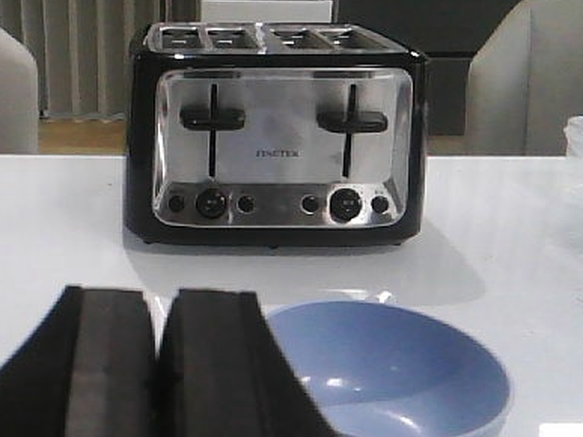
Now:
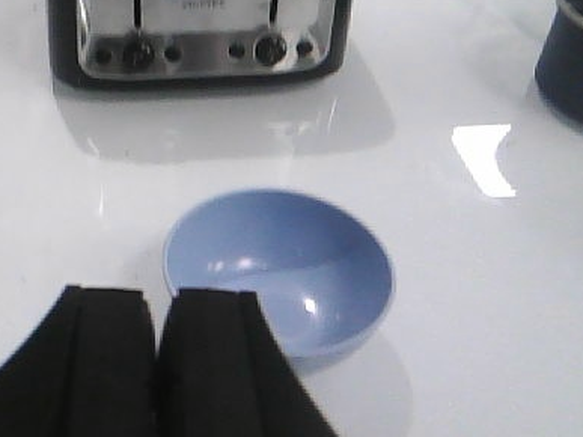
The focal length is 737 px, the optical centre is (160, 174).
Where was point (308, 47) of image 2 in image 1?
[383, 204]
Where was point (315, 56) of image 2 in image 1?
[392, 213]
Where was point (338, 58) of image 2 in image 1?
[415, 218]
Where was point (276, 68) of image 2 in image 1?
[352, 223]
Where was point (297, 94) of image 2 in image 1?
[375, 258]
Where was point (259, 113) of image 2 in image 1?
[336, 268]
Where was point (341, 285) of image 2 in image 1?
[445, 408]
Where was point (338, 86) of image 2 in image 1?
[417, 254]
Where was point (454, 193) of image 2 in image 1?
[562, 344]
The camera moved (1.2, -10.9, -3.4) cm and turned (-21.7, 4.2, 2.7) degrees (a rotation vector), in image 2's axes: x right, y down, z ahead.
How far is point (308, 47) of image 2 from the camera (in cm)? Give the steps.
Same point in image 1: (383, 204)
Lens distortion: small
Corrected for the turn = (383, 204) rotated by (21.7, -4.2, -2.7) degrees = (331, -93)
Parallax in y = -93 - 47 = -140 px
Pixels from centre = -93 - 174 = -267 px
Depth = (focal length * move down - pixels from centre * move ahead) / parallax = (737 * (-10.9) - (-267) * (-3.4)) / (-140) = (-8033.3 - 907.8) / (-140) = -8941.1 / (-140) = 63.9 cm
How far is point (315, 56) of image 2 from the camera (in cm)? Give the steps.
Same point in image 1: (392, 213)
Lens distortion: small
Corrected for the turn = (392, 213) rotated by (21.7, -4.2, -2.7) degrees = (339, -83)
Parallax in y = -83 - 56 = -139 px
Pixels from centre = -83 - 174 = -257 px
Depth = (focal length * move down - pixels from centre * move ahead) / parallax = (737 * (-10.9) - (-257) * (-3.4)) / (-139) = (-8033.3 - 873.8) / (-139) = -8907.1 / (-139) = 64.1 cm
